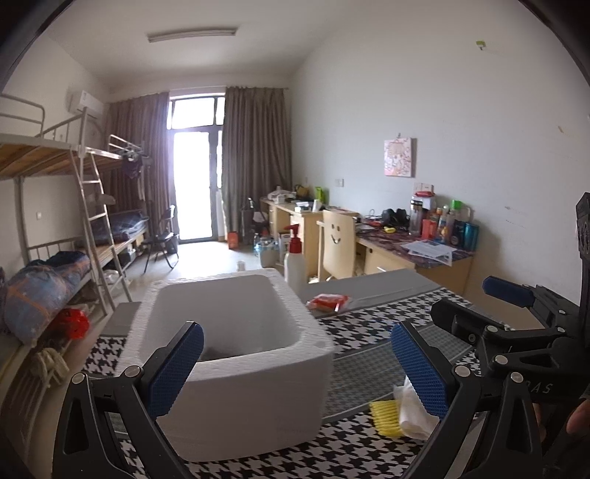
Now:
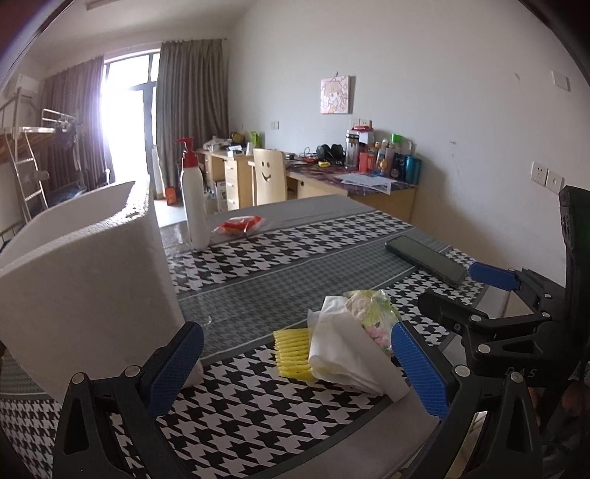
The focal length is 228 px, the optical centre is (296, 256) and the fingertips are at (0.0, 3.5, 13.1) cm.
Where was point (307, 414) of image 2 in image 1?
[391, 460]
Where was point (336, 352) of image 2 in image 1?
[417, 418]
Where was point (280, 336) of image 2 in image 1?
[378, 407]
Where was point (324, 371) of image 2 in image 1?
[408, 431]
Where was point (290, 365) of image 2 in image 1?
[387, 427]
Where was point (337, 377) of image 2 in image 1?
[416, 435]
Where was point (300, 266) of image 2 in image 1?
[384, 346]
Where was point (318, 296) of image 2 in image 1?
[400, 374]
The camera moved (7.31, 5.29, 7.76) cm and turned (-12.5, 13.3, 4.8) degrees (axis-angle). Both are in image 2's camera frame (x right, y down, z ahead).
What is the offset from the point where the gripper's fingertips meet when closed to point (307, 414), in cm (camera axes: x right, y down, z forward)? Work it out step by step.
Same point in image 1: (391, 460)
Lens distortion: too large to triangulate
Depth ≈ 15.8 cm
Right of the camera ≈ 0.9 cm
Down from the camera ≈ 13.3 cm
From the fingertips = (right, down, depth) − fingertips = (0.9, 13.3, 15.8) − (0.0, 3.5, 13.1) = (0.9, 9.8, 2.7) cm
Between the fingers? no
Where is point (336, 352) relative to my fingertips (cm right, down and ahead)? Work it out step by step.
Same point in image 1: (417, 418)
Lens distortion: too large to triangulate
Depth ≈ 18.6 cm
Right of the camera ≈ 3.5 cm
Down from the camera ≈ 8.4 cm
From the fingertips = (right, down, depth) − fingertips = (3.5, 8.4, 18.6) − (0.0, 3.5, 13.1) = (3.5, 4.9, 5.5) cm
Between the fingers? no
